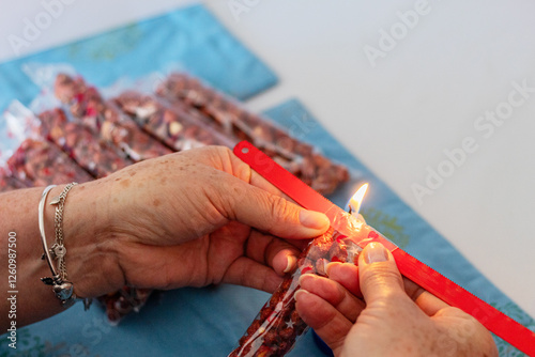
Query: Does the silver bracelet at (x=58, y=250) lie farther from the camera than the clear plastic wrapper at (x=253, y=130)? Answer yes or no.
Result: no
Query: Please tell me the depth of the surface at (x=97, y=29) as seen from the camera. (Unit: cm)
Result: 60.1
Query: Say the depth of the surface at (x=426, y=279). (Unit: cm)
Result: 34.0
Query: Tell me how far into the scene the surface at (x=230, y=254) sits, measured from the camera. (Unit: cm)
Result: 40.2
Query: What's the length of the vector from the silver bracelet at (x=58, y=250) to the clear plastic wrapper at (x=253, y=130), in cm?
Result: 17.2
Query: The surface at (x=383, y=134) and the surface at (x=230, y=254): distance, in cm?
Result: 17.0
Query: How far does the surface at (x=426, y=279) sit from the surface at (x=97, y=29), in cm?
Result: 39.9
